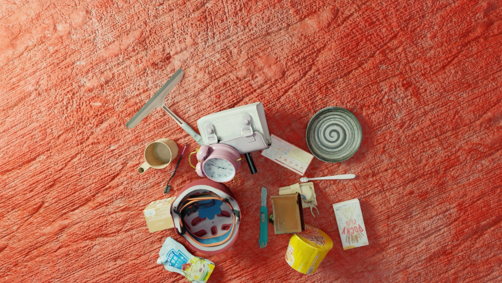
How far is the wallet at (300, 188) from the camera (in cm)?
117.9
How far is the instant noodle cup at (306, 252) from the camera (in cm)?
115.2
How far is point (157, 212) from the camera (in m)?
1.127
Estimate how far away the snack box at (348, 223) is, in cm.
118.4
